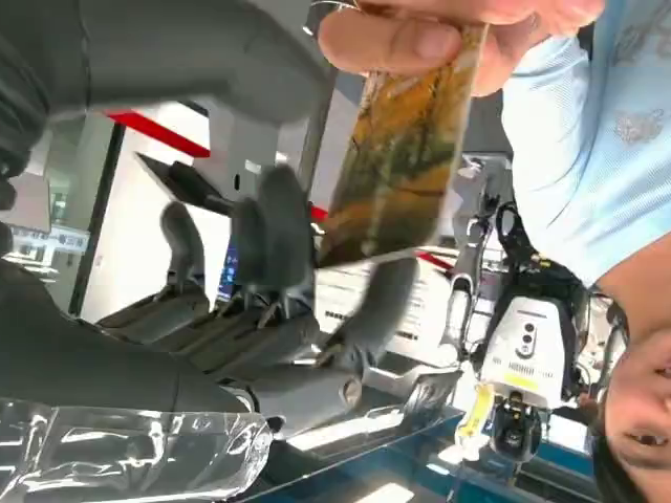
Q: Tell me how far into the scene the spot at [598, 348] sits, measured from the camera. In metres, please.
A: 1.68
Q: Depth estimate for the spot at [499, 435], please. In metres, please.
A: 1.80
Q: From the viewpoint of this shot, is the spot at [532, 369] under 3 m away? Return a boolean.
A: true
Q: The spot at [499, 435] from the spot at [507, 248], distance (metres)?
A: 0.74
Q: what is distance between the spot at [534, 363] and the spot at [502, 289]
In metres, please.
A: 0.29
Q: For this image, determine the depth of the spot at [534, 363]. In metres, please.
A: 1.64
